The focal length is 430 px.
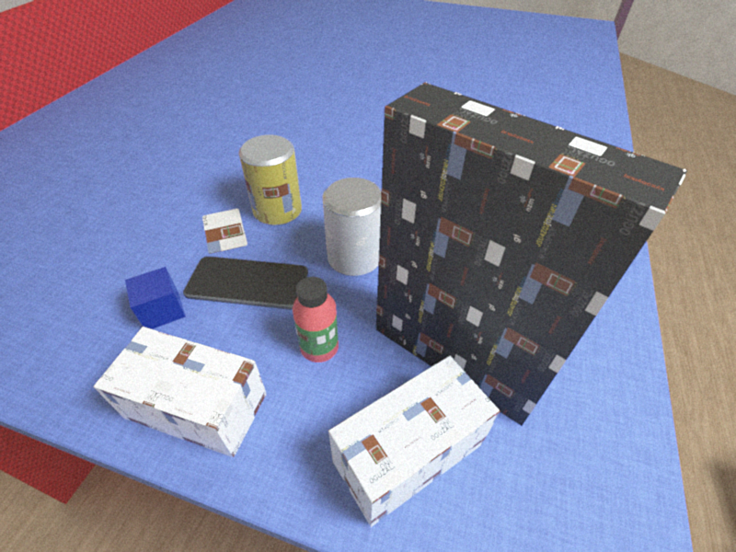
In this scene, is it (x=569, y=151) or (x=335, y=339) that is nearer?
(x=569, y=151)

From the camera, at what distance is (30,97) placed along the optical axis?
84.6cm

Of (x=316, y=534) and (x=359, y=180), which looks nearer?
(x=316, y=534)

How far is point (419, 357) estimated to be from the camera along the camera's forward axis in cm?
48.3

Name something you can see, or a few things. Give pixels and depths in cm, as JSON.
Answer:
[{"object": "can", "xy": [352, 225], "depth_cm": 50.0}, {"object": "box", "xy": [504, 237], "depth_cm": 30.6}, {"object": "block", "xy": [155, 298], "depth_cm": 48.2}]

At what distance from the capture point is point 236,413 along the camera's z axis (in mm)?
394

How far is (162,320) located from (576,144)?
46.5 cm

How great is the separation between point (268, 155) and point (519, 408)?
0.426 meters

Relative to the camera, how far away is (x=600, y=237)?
25.9 cm

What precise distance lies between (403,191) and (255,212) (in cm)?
34.6

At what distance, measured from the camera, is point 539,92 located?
3.081 ft

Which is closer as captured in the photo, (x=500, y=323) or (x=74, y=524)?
(x=500, y=323)

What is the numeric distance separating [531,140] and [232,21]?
1245 mm

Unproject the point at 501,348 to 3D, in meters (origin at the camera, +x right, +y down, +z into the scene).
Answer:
(0.119, 0.064, 0.380)

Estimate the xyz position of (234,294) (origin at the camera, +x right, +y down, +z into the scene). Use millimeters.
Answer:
(-168, 24, 536)

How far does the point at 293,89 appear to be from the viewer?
3.074 ft

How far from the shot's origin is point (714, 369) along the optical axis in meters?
1.502

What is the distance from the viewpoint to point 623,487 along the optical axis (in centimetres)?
39.6
